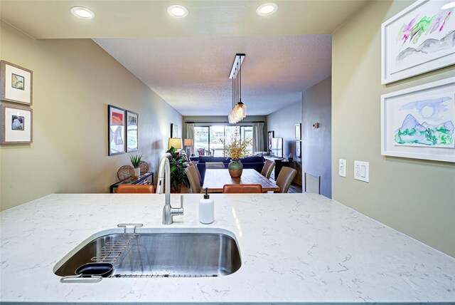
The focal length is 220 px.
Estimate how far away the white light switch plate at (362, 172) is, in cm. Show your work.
Opposite edges: (361, 161), (361, 181)
True size ≈ 11.9 cm
Size in the image = 181 − 161 = 20 px
Depth = focal length × true size / size in the image = 220 × 11.9 / 20 = 130.9 cm
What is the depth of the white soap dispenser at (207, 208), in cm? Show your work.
Opposite edges: (206, 187), (206, 224)
True size ≈ 19.3 cm
Size in the image = 224 − 187 = 37 px
Depth = focal length × true size / size in the image = 220 × 19.3 / 37 = 114.8 cm
